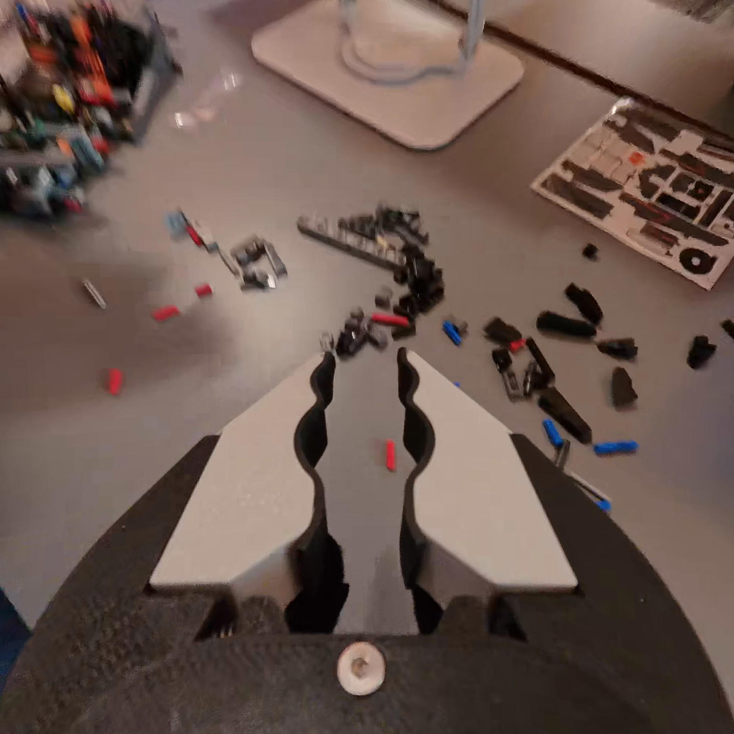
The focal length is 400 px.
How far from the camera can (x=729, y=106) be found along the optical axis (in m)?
0.384

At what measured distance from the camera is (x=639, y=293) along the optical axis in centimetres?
28.5

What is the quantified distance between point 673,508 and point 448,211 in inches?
9.71

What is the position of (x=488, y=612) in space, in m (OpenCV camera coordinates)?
(0.020, 0.040, 0.062)

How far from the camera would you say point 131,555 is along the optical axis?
6.4cm

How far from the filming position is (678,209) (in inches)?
12.72

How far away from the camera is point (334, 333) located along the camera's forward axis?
26.5 centimetres

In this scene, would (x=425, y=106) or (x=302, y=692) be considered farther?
(x=425, y=106)

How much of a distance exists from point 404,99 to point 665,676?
424mm

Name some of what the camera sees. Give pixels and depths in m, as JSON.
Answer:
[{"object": "partly built lego model", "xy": [55, 123], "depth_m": 0.309}, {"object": "stand", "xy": [395, 72], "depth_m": 0.380}]

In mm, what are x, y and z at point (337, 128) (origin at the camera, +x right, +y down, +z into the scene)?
(-26, -202, 357)

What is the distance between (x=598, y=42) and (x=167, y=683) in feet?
1.916

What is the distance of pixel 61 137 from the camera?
306 mm

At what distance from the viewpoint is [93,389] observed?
241 millimetres

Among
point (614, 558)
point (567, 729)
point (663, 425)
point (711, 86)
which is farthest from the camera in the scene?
point (711, 86)

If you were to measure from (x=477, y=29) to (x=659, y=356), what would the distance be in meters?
0.313

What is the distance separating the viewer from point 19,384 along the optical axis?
0.242 metres

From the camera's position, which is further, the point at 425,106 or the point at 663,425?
the point at 425,106
